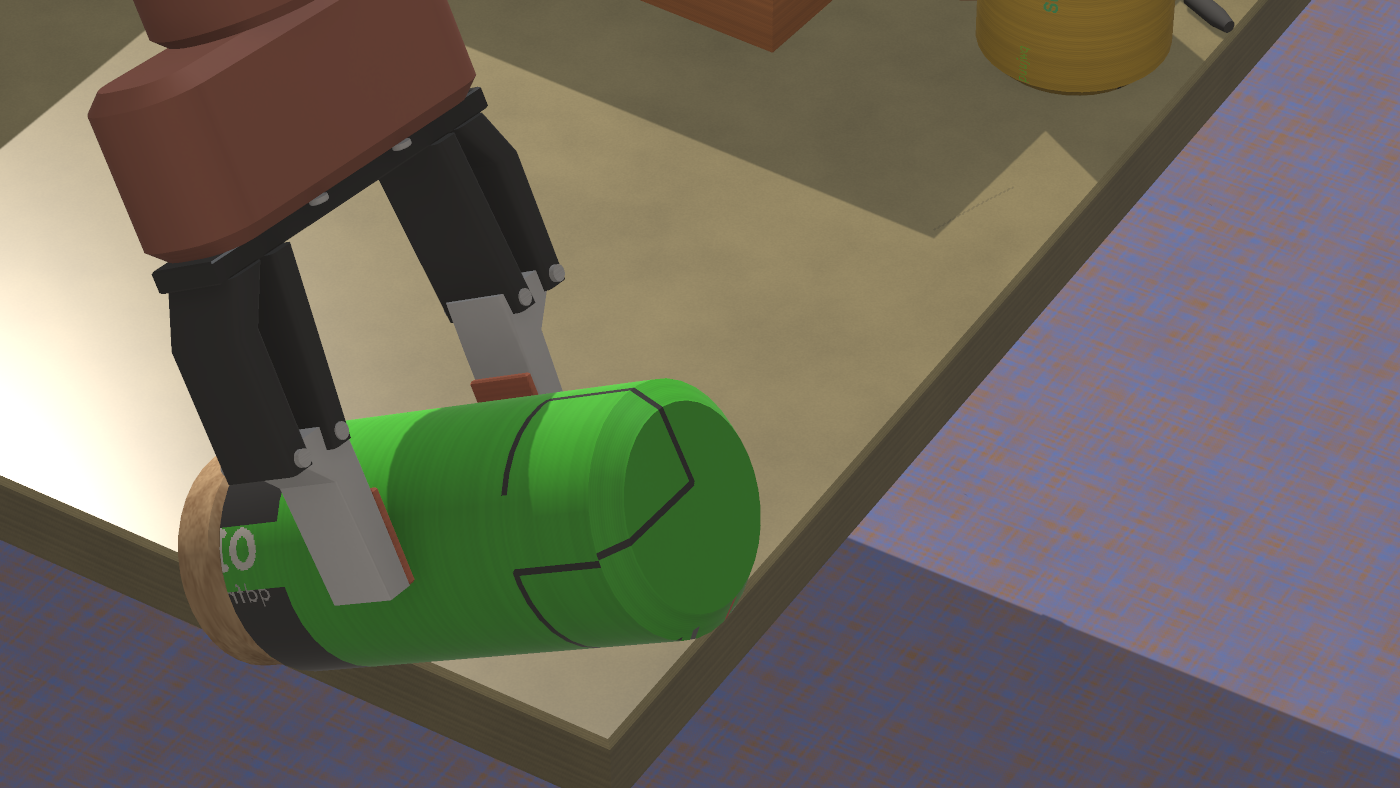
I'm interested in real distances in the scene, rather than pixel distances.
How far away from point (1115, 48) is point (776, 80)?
0.123 meters

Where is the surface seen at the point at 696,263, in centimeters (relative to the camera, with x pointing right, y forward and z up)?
(-0.1, 146.1, 4.5)

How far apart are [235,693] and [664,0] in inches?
33.87

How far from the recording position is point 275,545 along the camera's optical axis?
1.075m

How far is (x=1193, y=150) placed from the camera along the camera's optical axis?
2703 millimetres

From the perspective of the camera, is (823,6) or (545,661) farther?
(823,6)

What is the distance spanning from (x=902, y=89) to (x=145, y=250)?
0.564 metres

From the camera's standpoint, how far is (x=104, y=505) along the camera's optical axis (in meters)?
1.369

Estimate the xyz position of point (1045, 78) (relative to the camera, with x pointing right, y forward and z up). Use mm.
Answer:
(123, 1523, 113)

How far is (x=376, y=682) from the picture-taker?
1.331 meters

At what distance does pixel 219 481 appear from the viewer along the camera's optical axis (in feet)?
3.612

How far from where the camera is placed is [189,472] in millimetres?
1381

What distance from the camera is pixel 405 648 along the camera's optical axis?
1.070 m

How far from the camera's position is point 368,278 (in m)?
1.456

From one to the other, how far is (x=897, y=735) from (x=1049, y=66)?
0.846 metres

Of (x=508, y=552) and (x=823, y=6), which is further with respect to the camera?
(x=823, y=6)

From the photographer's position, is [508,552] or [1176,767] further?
[1176,767]
